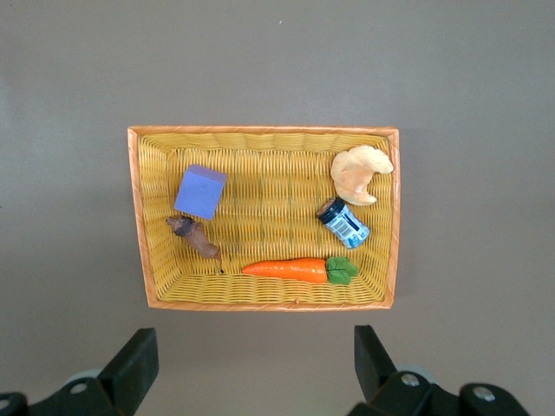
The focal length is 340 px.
the yellow wicker tray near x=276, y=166 offset from gripper (L/R): 9 mm to the right
the yellow wicker tray along-axis offset from the gripper tips: 400 mm
